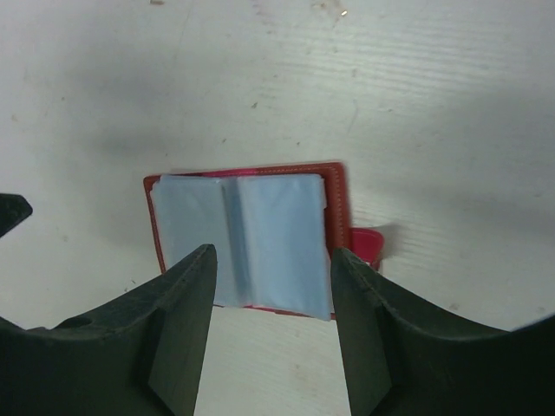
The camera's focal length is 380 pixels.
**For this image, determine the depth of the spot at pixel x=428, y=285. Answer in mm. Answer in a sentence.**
The range from the camera to the spot at pixel x=428, y=285 is 225 millimeters.

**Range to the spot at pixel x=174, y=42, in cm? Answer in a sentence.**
The range from the camera to the spot at pixel x=174, y=42 is 25.6 centimeters.

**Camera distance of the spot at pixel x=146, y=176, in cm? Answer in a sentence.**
The z-distance from the camera to the spot at pixel x=146, y=176 is 29.7 centimeters.

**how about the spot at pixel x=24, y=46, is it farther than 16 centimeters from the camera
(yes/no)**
Yes

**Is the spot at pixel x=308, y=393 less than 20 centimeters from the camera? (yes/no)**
No

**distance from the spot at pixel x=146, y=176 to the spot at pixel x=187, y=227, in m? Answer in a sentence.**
The segment joining the spot at pixel x=146, y=176 and the spot at pixel x=187, y=227 has a length of 0.056 meters.

